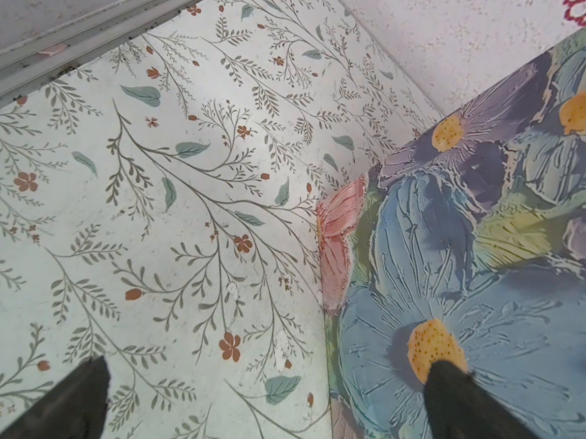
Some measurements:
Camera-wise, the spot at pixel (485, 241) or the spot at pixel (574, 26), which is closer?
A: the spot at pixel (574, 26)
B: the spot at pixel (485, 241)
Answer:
B
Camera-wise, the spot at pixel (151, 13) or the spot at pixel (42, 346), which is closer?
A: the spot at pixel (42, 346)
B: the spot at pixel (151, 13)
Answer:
A
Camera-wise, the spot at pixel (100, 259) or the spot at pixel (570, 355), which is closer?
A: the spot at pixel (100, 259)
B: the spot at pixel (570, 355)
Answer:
B
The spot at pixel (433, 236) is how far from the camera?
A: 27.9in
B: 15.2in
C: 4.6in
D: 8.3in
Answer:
D
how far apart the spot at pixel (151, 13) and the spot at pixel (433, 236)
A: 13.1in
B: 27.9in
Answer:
A
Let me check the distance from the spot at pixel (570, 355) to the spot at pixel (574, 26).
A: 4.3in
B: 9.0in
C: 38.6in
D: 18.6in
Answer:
D
